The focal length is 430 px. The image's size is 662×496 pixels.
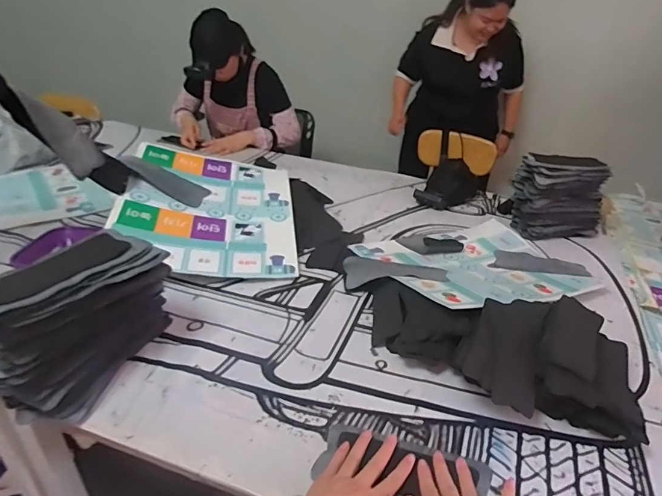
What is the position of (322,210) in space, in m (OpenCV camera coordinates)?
(-0.018, -0.106, 1.223)

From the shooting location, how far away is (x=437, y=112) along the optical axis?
219.7cm

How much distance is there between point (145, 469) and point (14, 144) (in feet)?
3.718

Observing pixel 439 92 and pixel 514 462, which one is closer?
pixel 514 462

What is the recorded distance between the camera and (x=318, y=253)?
107.3cm

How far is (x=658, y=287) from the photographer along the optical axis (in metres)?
0.988

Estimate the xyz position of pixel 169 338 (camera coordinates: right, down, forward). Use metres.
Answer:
(-0.289, 0.165, 0.831)

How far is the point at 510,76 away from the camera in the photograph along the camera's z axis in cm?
207.5

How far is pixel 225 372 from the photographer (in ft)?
2.436

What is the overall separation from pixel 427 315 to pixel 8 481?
1498 millimetres

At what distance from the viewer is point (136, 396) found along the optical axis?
71.1 centimetres

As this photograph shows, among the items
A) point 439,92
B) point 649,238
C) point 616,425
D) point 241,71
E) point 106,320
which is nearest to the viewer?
point 616,425

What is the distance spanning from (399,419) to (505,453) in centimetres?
15.9

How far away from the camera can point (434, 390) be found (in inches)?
27.51

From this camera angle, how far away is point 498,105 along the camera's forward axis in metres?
2.152

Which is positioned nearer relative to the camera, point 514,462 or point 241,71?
point 514,462

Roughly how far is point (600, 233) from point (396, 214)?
2.040 feet

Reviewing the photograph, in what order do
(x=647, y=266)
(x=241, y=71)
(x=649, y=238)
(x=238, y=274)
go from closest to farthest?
(x=238, y=274)
(x=647, y=266)
(x=649, y=238)
(x=241, y=71)

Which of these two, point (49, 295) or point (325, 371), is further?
point (325, 371)

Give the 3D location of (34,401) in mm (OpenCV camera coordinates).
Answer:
(-398, 210, 641)

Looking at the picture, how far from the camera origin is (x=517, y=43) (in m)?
1.987

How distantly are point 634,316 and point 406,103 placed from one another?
1.619 meters

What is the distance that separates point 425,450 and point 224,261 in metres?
0.594
